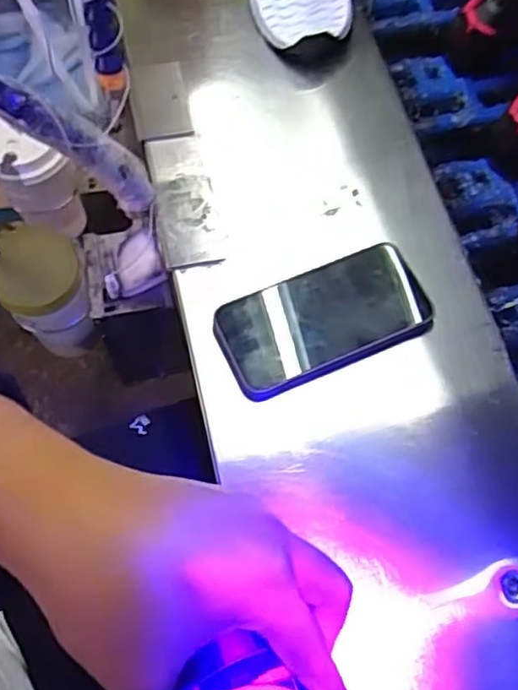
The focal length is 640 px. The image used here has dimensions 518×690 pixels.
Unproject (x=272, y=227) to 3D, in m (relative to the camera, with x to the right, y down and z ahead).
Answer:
(0.012, -0.099, 0.544)

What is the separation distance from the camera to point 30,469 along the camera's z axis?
25.4 cm

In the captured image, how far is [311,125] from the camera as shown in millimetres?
595

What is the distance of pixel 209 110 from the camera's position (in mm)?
604

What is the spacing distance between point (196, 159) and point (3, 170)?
0.566 ft

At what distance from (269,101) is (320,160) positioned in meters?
0.082

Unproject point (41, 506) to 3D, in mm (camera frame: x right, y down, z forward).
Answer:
(-81, 61, 246)

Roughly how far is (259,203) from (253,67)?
6.29 inches

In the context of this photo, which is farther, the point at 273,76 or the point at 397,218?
the point at 273,76

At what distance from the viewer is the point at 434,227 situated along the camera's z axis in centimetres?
55.9

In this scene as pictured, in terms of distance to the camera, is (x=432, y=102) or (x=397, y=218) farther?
(x=432, y=102)

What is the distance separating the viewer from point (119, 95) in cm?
62.0

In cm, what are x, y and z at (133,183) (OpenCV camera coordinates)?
(-10.0, -12.9, 52.4)

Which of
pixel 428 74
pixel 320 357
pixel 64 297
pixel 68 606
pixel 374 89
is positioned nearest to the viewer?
pixel 68 606

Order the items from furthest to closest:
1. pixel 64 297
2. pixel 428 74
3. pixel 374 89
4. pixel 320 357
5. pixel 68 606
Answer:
pixel 428 74, pixel 374 89, pixel 64 297, pixel 320 357, pixel 68 606

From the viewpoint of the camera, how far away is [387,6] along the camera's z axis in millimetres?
732

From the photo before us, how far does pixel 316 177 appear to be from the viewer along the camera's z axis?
0.569m

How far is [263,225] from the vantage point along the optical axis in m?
0.546

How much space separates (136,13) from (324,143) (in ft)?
0.964

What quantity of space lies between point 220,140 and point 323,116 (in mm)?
99

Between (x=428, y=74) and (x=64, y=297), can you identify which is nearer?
(x=64, y=297)

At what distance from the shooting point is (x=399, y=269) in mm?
515

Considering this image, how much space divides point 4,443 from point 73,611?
2.77 inches
